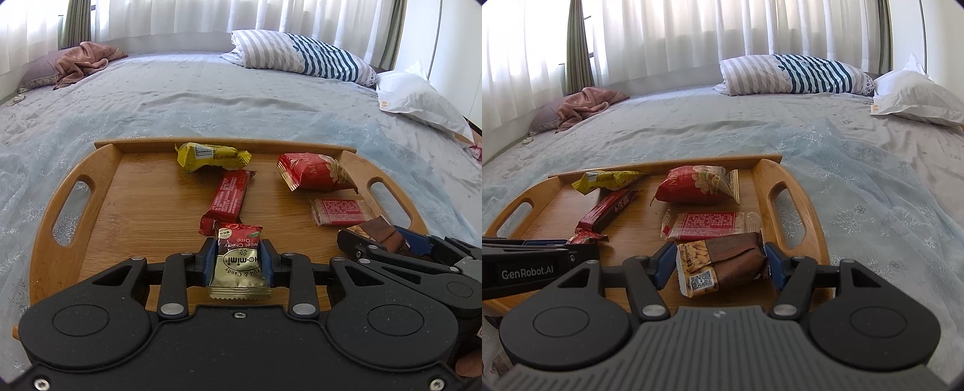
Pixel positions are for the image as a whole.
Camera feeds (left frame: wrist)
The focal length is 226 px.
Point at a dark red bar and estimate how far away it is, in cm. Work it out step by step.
Location: (230, 195)
Edge pixels: (214, 196), (240, 210)
Size in pixels = sqrt((240 - 214)**2 + (210 - 196)**2) = 30 px
Actual size ~ 2.6 cm
Depth = focal length * actual size / size in pixels = 226 * 2.6 / 30 = 19.6 cm
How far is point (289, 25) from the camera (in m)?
1.178
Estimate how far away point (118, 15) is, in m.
0.977
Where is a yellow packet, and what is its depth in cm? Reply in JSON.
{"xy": [211, 154], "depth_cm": 21.2}
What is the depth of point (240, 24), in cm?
116.5
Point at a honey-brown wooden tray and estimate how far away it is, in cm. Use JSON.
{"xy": [100, 168], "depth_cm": 20.9}
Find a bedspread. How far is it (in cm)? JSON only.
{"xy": [211, 100], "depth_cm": 45.2}
